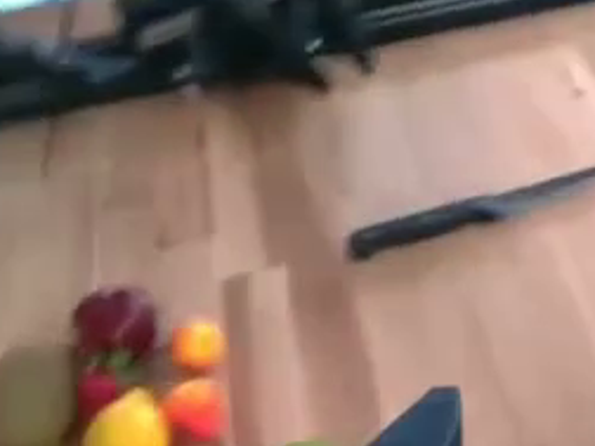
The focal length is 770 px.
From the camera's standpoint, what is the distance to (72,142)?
67.5cm

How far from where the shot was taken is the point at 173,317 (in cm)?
52.9

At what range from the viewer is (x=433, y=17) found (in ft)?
2.205

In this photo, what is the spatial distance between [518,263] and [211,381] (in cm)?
21.0

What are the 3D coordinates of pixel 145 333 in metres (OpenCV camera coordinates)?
(-0.090, 0.069, 0.495)

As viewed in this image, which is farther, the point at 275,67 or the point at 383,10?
the point at 383,10

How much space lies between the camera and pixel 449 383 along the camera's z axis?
445mm

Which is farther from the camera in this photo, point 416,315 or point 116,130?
point 116,130

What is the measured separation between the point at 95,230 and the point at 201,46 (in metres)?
0.182

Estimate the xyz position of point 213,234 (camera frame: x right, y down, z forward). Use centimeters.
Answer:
(-5.6, 0.9, 57.2)

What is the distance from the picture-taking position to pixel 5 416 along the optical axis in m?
0.456

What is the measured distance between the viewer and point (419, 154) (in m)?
0.581

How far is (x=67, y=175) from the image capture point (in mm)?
648

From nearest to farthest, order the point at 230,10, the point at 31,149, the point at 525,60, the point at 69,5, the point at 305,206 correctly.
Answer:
the point at 230,10 → the point at 305,206 → the point at 525,60 → the point at 31,149 → the point at 69,5

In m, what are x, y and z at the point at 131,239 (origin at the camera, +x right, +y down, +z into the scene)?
(-0.114, 0.013, 0.586)

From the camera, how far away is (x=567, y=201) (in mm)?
518

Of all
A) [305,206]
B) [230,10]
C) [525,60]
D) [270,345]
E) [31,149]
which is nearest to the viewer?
[230,10]

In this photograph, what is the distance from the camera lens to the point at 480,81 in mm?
622

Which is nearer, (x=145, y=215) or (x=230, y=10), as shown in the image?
(x=230, y=10)

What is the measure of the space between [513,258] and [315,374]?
0.496ft

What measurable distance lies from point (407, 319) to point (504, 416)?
0.093m

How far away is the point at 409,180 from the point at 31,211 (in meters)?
0.284

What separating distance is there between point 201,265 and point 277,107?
0.544 ft
